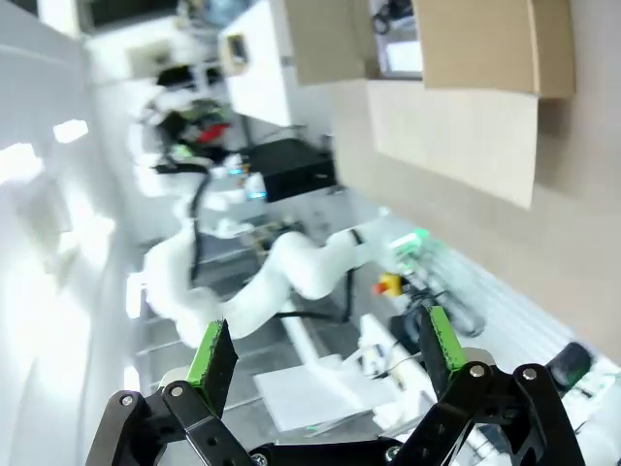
**How far is the spot at 510,413 from where the picture was taken in cm? Answer in JSON.**
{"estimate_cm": 9}

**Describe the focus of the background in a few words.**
Blurry and out of focus.

**Is it the case that the spot at 224,352 lies farther from the camera than the spot at 155,428? Answer in JSON.**
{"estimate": true}

**please estimate depth for the box located at 475,58
Report lengths in cm. Answer in JSON.**
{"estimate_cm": 31}

**Let me know the depth of the spot at 416,297. Report lengths in cm. Answer in JSON.**
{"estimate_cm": 108}

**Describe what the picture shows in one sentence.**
A black gripper with green pads on its fingers is seen in front of a blurry, tilted view of a workspace with a white robot arm, an open cardboard box and assorted equipment.

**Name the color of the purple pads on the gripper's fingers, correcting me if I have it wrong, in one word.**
Green

